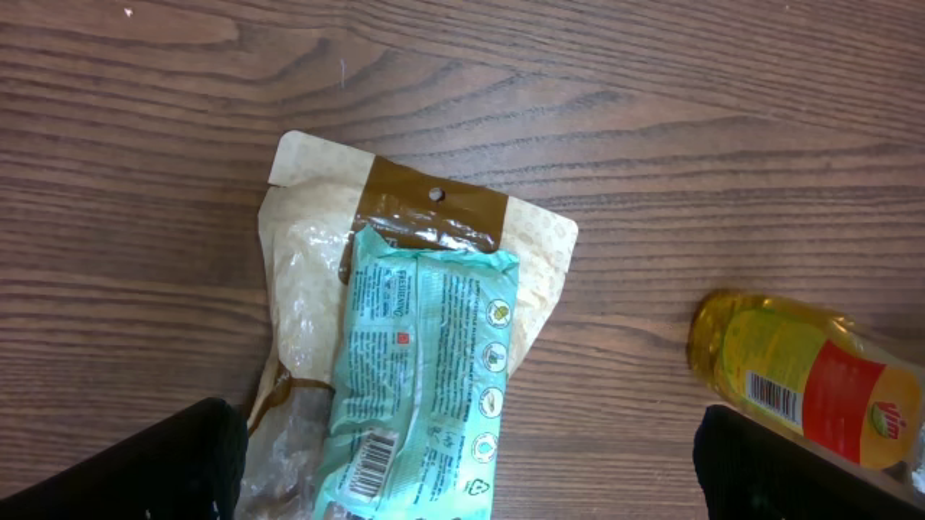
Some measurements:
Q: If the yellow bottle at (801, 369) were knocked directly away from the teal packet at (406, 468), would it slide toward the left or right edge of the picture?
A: right
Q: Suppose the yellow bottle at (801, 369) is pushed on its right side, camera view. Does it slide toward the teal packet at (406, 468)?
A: yes
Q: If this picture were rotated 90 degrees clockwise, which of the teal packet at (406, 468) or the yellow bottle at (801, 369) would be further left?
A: the teal packet
